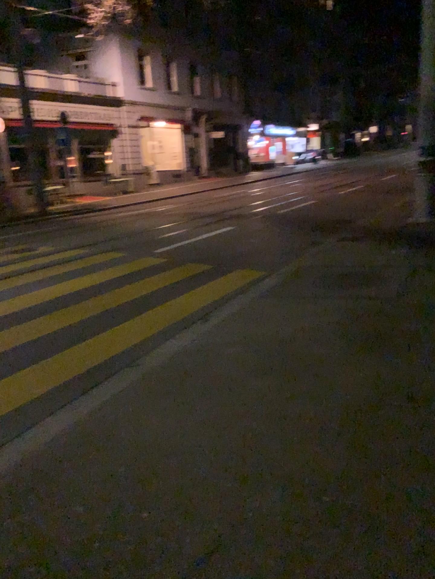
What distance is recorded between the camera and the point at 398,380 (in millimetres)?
3463

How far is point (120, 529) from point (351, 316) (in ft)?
10.9

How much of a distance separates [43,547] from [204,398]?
1568 mm

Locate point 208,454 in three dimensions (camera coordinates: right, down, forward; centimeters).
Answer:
(-5, 99, 278)

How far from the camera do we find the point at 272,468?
2.59m

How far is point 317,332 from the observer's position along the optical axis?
14.9ft

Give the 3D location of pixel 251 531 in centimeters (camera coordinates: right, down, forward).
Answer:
(15, 110, 212)

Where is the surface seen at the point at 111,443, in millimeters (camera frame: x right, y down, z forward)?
(-661, 1005, 3020)

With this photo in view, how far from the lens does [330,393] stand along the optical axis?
3350 millimetres

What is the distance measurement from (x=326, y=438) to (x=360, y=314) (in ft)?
7.68

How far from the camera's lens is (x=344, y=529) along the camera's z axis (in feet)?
6.88

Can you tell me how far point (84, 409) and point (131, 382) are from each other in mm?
498

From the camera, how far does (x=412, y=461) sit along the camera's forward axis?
2525 millimetres

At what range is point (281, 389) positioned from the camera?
3.51m

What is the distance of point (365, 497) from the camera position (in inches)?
89.9

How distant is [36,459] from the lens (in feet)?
9.61

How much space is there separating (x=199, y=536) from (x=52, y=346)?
3.14 m
